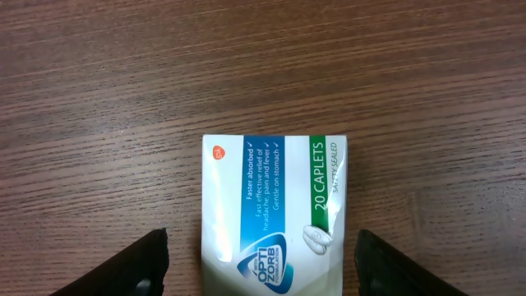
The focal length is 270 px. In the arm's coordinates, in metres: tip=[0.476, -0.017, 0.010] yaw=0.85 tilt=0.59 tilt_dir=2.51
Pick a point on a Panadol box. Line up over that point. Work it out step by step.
Panadol box: at (274, 176)
Where the gripper would land: (260, 243)
Gap right in the picture ≈ 0.005 m
Gap up in the picture ≈ 0.024 m
Picture right, in the arm's axes = (cos(yaw), sin(yaw)) = (cos(0.85), sin(0.85)) = (0.660, 0.751)
Picture up, in the arm's axes = (-sin(yaw), cos(yaw)) = (-0.751, 0.660)
Move = gap right × picture right + gap up × picture up = 0.005 × (0.660, 0.751) + 0.024 × (-0.751, 0.660) = (-0.015, 0.020) m
New position = tip + move = (0.476, -0.017) + (-0.015, 0.020) = (0.461, 0.003) m
Length of the move = √((-0.015)² + 0.020²) = 0.025 m
Lined up already (within 0.02 m)? 0.025 ≥ 0.02, so no
